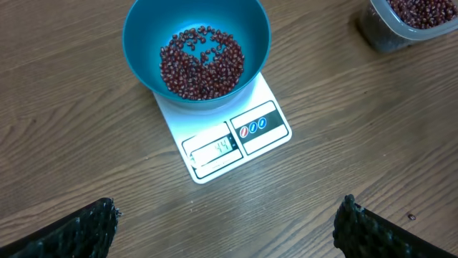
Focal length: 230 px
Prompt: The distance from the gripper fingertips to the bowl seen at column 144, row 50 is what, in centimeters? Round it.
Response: It measures 26 centimeters.

